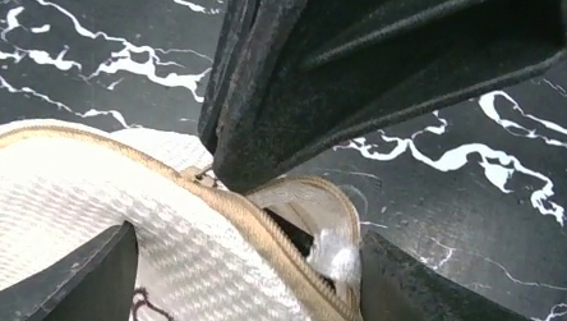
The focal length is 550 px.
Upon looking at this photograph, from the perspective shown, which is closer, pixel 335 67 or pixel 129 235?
pixel 335 67

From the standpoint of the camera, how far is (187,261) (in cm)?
13.2

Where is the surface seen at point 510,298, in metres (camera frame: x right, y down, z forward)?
(0.127, 0.078, 0.316)

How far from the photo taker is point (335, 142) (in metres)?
0.126

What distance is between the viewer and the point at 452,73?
0.121 m

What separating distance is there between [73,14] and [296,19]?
0.289 m

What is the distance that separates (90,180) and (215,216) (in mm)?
37

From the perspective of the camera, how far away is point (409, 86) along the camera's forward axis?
0.123 meters

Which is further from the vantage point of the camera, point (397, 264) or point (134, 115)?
point (134, 115)

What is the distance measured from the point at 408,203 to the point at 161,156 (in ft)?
0.716

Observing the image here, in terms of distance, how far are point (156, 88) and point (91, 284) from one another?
245mm

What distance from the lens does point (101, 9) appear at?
13.81 inches

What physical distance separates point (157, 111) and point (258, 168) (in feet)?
0.734

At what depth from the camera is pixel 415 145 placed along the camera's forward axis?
0.337 metres

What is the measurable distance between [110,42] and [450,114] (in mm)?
216

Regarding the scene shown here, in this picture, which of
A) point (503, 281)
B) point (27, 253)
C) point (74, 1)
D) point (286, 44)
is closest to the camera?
point (286, 44)

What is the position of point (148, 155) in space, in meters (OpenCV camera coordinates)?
(-0.034, -0.001, 0.136)

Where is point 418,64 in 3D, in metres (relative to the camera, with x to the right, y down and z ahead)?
(0.029, -0.021, 0.122)

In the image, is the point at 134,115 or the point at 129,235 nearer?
the point at 129,235

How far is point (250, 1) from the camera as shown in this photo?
114 millimetres

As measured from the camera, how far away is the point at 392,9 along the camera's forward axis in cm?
10.9

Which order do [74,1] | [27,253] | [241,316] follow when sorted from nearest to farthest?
[241,316]
[27,253]
[74,1]

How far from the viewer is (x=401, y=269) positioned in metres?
0.112
